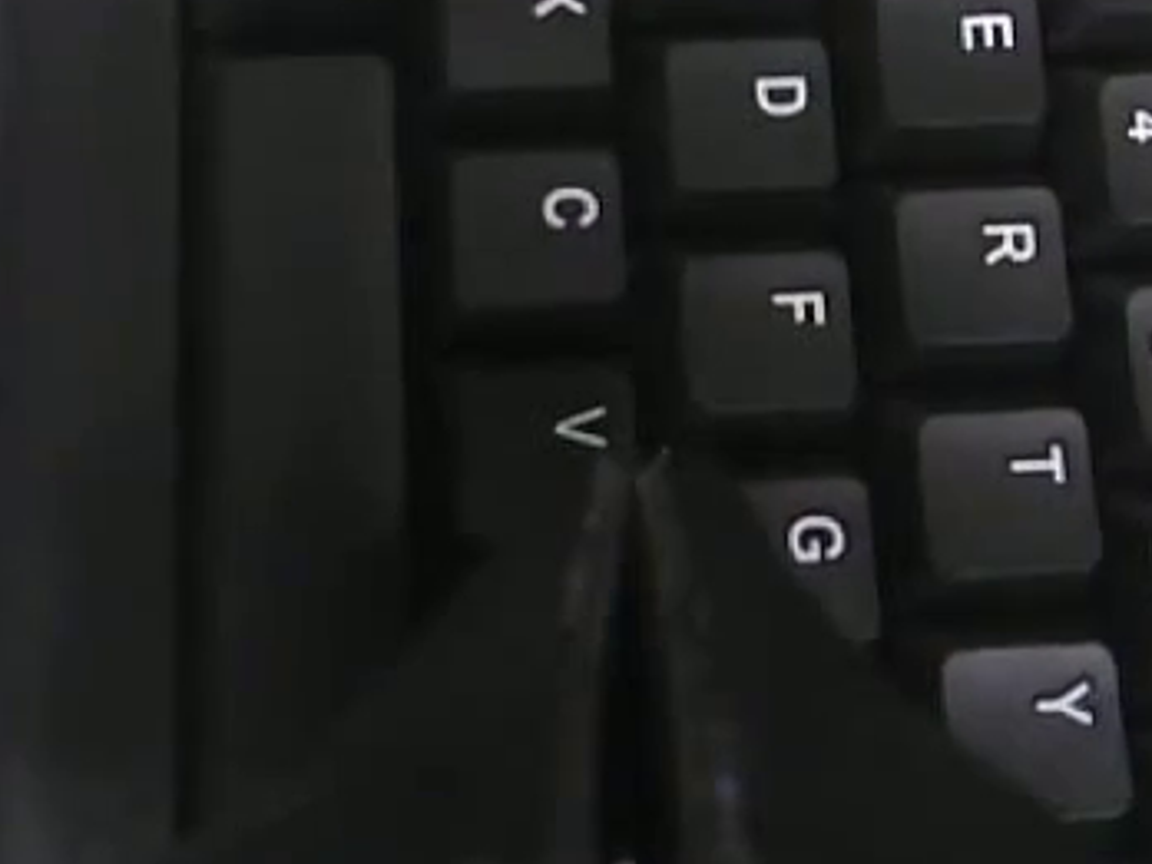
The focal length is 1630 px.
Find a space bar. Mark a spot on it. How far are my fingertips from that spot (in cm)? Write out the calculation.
Where the fingertips would meet: at (627, 661), depth: about 12.0 cm
Space bar: at (296, 276), depth: about 13.6 cm
Ahead = object depth - fingertip depth = 13.6 - 12.0 = 1.6 cm
Right of the fingertips: about -2.7 cm
Down from the fingertips: about -2.8 cm
Distance = sqrt(ahead^2 + right^2 + down^2) = sqrt(1.6^2 + (-2.7)^2 + (-2.8)^2) = 4.2 cm
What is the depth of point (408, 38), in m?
0.142
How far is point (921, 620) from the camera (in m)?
0.133
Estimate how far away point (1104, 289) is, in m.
0.140
